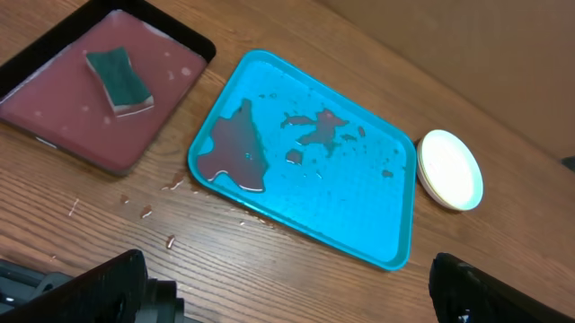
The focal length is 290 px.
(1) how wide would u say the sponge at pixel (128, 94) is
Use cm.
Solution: 4.5 cm
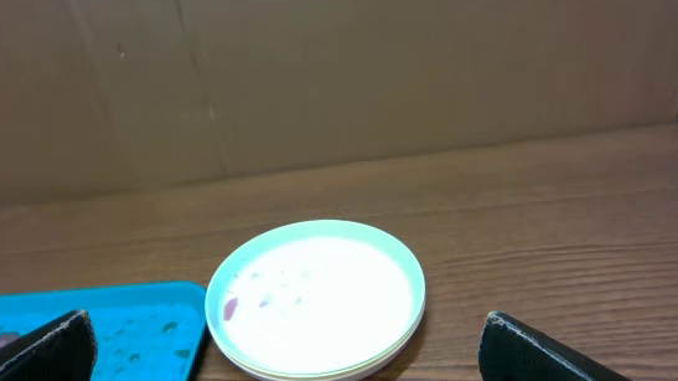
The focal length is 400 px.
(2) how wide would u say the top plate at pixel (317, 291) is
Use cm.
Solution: 18.2 cm
